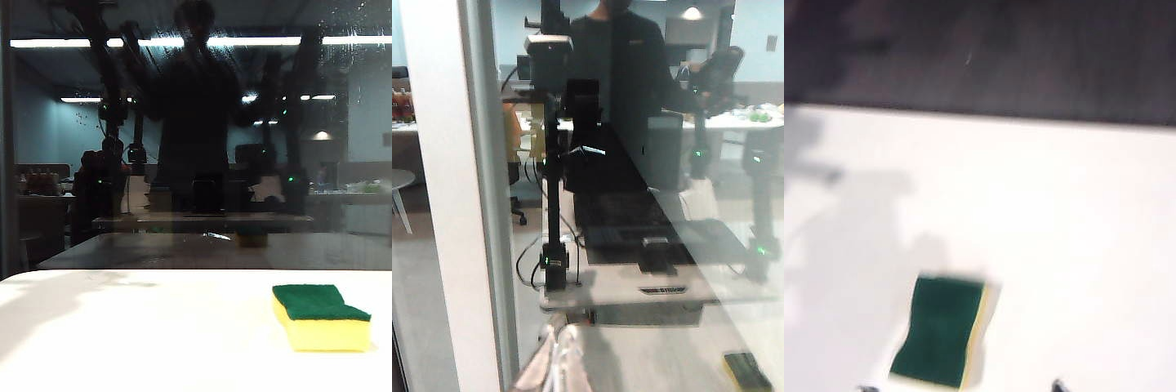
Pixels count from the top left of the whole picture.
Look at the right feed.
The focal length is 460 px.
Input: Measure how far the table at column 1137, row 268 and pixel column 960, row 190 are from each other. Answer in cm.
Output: 21
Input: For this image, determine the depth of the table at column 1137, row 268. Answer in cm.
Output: 45
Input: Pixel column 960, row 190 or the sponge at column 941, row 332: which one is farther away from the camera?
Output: pixel column 960, row 190
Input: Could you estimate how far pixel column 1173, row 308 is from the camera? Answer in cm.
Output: 42
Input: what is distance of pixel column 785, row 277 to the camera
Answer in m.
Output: 0.54
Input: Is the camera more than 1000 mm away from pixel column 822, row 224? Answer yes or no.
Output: No
